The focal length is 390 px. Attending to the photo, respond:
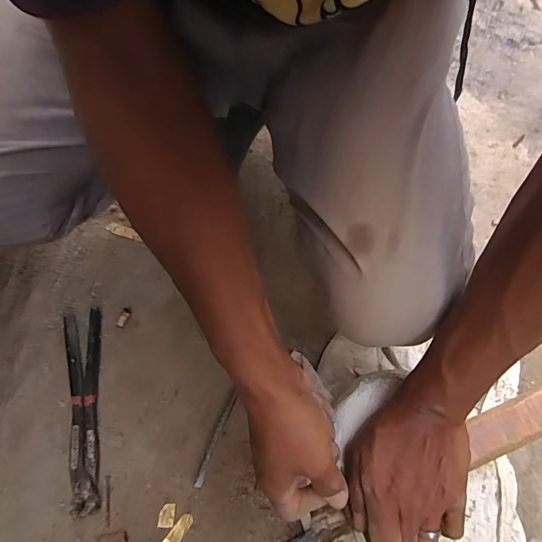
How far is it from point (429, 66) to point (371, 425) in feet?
0.930

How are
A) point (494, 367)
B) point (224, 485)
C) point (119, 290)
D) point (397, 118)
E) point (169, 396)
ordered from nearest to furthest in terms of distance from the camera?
1. point (494, 367)
2. point (397, 118)
3. point (224, 485)
4. point (169, 396)
5. point (119, 290)

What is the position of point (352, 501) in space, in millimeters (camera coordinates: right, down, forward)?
(65, 182, 290)

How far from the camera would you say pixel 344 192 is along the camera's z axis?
30.3cm

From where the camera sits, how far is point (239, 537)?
40.8cm

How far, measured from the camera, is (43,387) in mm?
491

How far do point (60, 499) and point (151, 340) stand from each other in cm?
20.3

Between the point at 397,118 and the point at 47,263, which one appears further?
the point at 47,263

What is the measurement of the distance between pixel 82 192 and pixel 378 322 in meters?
0.302

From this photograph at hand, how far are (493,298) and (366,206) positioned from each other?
0.108 metres

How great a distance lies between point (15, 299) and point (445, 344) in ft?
1.675

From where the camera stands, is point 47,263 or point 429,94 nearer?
point 429,94

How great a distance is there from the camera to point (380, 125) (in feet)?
0.996

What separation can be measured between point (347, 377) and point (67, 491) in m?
0.342

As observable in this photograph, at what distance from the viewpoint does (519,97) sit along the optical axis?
747 mm

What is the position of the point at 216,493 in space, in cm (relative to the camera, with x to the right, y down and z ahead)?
(-6.2, 25.7, 43.3)

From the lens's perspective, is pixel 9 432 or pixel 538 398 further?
pixel 9 432

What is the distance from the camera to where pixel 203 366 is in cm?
50.3

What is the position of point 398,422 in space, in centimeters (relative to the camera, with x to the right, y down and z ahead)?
(10.0, 11.8, 29.1)

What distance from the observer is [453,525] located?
0.902 ft

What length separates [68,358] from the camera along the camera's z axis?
1.634 ft

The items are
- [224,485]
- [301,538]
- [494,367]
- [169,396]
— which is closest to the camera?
[494,367]

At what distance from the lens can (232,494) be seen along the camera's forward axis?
16.98 inches
